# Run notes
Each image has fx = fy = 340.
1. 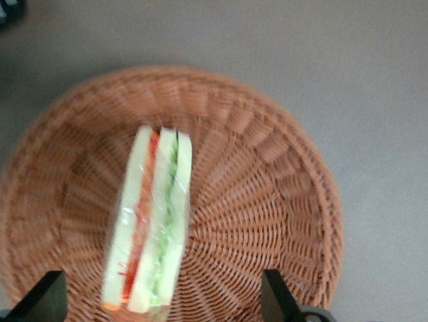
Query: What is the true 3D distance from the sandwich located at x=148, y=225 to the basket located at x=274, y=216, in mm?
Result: ~128 mm
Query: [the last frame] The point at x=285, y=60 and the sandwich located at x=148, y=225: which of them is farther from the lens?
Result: It's the point at x=285, y=60.
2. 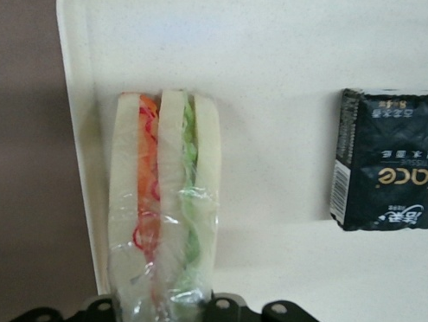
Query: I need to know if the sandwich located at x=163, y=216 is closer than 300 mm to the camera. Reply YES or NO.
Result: YES
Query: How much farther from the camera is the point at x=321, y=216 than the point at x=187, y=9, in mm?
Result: 37 mm behind.
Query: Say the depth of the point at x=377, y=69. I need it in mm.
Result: Roughly 186 mm.
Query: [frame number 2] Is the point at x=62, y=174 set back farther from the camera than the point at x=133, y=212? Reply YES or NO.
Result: YES
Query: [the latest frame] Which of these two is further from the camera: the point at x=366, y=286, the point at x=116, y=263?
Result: The point at x=366, y=286 is further.
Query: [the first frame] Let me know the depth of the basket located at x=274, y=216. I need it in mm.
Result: Close to 314 mm.
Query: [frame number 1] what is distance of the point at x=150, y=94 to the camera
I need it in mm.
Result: Approximately 276 mm.
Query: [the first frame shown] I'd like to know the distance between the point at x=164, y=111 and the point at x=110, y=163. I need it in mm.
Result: 71 mm or so.
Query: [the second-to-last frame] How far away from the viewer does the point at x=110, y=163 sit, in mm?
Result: About 309 mm.
